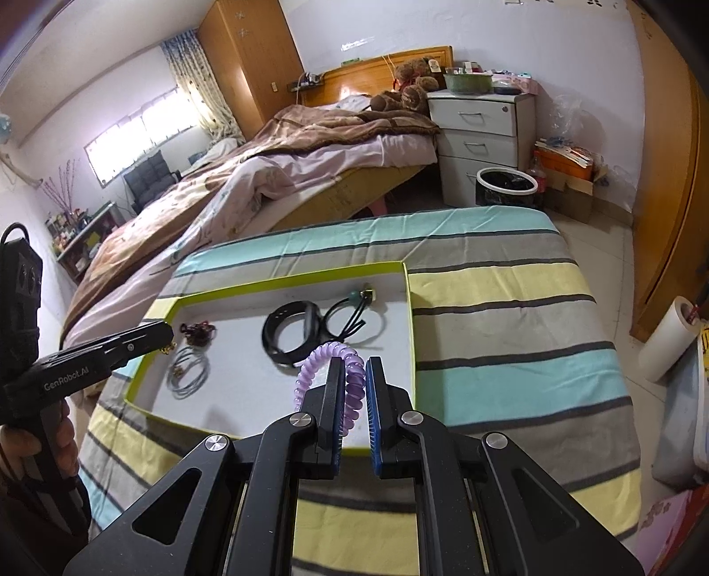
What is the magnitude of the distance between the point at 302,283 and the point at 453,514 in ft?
0.768

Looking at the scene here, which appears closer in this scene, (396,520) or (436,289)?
(396,520)

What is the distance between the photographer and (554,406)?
5.29 inches

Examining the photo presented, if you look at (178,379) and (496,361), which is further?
(178,379)

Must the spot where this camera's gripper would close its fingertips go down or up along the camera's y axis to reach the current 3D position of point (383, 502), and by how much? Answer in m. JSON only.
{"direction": "down", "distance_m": 0.088}

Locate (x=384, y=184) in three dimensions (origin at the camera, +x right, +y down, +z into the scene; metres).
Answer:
(0.127, -0.445, 1.010)

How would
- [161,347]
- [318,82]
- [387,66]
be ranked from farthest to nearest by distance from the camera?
[318,82] → [387,66] → [161,347]

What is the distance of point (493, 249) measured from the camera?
0.252 meters

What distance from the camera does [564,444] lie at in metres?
0.115

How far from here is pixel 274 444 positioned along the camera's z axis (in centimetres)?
6.4

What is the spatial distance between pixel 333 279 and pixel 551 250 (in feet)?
0.758

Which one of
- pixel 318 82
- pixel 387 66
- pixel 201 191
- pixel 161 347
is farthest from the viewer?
pixel 318 82

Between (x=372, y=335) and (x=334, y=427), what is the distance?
0.149 meters

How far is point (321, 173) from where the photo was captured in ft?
2.818

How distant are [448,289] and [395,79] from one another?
5.441 ft

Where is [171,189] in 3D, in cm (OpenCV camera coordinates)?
(-132.4, -79.4, 156.7)

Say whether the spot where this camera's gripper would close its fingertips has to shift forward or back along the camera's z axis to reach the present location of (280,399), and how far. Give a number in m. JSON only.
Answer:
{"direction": "forward", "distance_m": 0.070}

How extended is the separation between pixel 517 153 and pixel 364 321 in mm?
1073

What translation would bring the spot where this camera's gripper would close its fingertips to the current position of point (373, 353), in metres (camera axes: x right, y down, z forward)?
(0.016, 0.007, 0.079)

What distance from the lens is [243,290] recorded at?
0.895 ft

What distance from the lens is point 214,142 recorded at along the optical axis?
2.199 meters

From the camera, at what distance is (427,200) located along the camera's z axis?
4.393ft

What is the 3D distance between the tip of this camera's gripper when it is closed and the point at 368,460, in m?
0.072

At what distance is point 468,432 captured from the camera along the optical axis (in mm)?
147

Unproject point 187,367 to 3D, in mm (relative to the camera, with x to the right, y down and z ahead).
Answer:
(-177, 75, 248)

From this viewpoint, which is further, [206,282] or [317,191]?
[317,191]

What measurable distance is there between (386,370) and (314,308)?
0.084 metres
